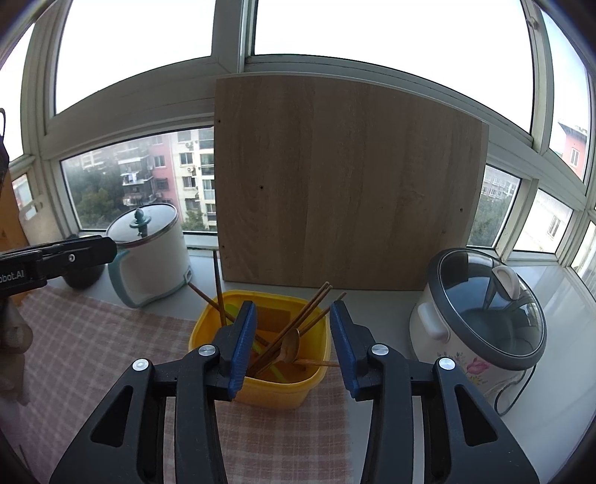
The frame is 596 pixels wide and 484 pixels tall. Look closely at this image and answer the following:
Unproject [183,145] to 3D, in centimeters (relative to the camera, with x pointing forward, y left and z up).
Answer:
(46.0, 26.3, 24.2)

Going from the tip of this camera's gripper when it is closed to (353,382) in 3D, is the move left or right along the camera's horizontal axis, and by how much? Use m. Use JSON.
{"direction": "right", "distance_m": 0.020}

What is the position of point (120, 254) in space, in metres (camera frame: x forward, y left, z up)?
(0.321, 0.305, -0.011)

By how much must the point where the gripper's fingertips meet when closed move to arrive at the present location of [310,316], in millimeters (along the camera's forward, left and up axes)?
(133, -19, -45)

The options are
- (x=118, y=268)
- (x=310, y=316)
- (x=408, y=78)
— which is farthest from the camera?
(x=408, y=78)

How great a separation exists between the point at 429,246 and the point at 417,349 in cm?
22.6

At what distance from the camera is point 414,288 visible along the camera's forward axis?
479 mm

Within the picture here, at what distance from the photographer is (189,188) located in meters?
0.528

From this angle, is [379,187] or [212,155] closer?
[379,187]

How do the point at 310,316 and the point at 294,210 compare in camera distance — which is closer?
the point at 310,316

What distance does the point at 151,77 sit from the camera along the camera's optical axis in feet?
0.997

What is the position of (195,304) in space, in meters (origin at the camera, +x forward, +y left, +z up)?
(0.425, 0.199, -0.114)

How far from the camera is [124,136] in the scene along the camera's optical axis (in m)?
0.390

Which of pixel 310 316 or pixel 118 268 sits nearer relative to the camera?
pixel 310 316

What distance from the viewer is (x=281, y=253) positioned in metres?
0.451

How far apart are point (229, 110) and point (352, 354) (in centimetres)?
40.1

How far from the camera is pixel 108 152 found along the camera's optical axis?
0.447 m

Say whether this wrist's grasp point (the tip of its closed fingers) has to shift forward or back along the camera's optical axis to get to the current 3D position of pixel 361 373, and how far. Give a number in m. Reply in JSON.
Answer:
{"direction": "back", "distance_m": 0.059}

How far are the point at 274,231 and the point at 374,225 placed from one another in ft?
0.624

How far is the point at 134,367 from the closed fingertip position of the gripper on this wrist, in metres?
0.091

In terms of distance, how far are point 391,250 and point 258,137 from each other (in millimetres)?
332

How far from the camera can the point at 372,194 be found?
390 millimetres

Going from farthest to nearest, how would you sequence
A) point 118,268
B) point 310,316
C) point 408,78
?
point 408,78
point 118,268
point 310,316

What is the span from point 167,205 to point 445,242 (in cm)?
62.4

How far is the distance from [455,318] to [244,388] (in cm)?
26.7

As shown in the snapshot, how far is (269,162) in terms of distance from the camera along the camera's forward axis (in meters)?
0.375

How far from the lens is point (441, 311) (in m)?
0.251
